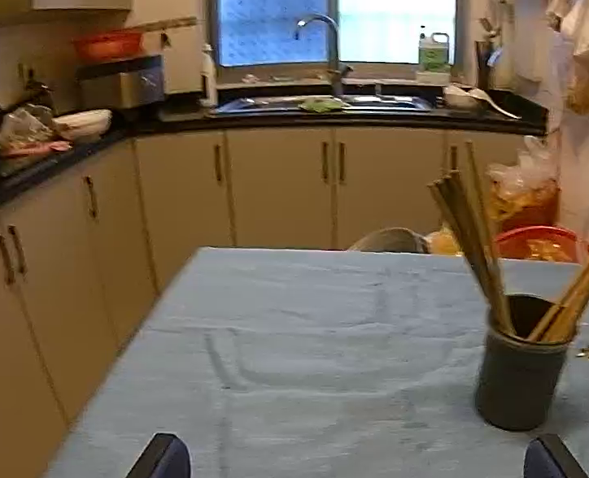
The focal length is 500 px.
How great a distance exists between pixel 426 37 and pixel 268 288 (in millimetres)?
1672

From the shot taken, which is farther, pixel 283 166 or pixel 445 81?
pixel 445 81

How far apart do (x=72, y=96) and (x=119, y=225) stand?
0.854m

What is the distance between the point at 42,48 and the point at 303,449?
204.3cm

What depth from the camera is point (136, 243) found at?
5.751ft

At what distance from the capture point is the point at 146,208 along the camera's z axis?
1799mm

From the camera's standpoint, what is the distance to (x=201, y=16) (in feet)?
6.739

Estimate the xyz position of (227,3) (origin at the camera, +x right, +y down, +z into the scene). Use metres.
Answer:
(-0.329, -1.089, 2.114)

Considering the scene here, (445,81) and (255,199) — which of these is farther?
(445,81)

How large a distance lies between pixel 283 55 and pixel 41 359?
161.5 centimetres

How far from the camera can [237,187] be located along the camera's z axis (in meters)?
1.711

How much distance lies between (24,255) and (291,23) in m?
1.531

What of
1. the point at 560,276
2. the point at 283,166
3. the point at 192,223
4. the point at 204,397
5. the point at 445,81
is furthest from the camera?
the point at 445,81

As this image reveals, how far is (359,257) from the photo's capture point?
719mm

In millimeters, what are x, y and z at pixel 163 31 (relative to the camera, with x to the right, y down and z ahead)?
(-600, -938, 2056)

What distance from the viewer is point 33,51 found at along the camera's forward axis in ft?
5.777

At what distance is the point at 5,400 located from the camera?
1025mm

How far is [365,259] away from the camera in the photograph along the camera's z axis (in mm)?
707

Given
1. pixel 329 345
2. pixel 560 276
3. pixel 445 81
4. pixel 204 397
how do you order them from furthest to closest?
pixel 445 81 → pixel 560 276 → pixel 329 345 → pixel 204 397

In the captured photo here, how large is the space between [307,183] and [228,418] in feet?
4.249

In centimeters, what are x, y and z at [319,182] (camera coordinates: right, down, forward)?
(8.0, -18.8, 165.8)

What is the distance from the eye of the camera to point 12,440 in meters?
1.030
